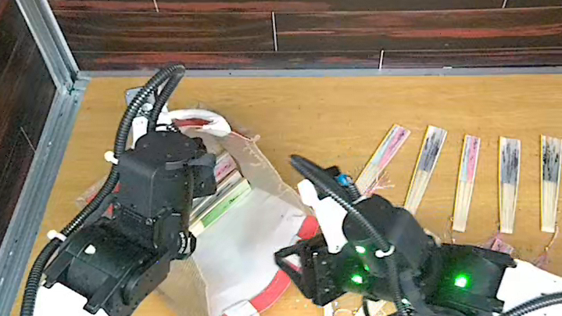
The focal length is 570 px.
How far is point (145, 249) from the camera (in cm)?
53.6
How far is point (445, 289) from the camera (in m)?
0.540
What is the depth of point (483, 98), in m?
1.189
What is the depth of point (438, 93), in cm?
119.2
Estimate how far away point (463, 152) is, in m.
1.073
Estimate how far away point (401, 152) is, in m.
1.082
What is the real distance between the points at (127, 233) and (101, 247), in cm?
3.4
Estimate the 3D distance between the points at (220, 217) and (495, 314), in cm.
54.8
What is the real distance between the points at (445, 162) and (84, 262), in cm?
72.3
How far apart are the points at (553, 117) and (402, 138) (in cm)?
32.3
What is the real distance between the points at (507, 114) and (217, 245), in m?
0.622
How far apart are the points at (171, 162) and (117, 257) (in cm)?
9.4
